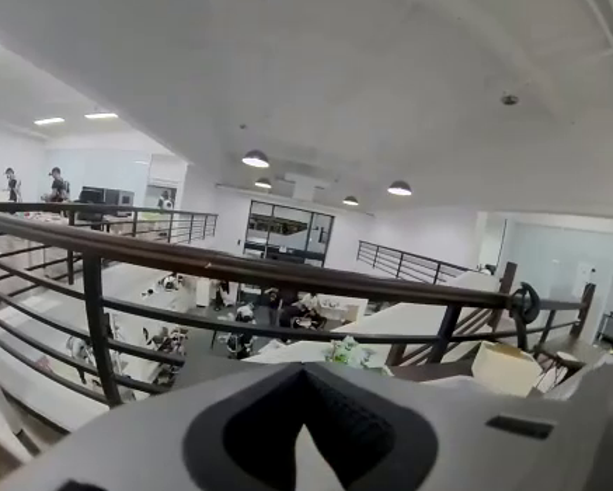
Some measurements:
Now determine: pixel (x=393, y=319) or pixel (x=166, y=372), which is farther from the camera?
Pixel (x=166, y=372).
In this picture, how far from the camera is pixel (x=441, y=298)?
75 cm.
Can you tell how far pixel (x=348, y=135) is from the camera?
403 cm.
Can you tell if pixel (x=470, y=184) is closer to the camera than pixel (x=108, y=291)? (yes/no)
No.
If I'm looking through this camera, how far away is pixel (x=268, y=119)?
372 cm.
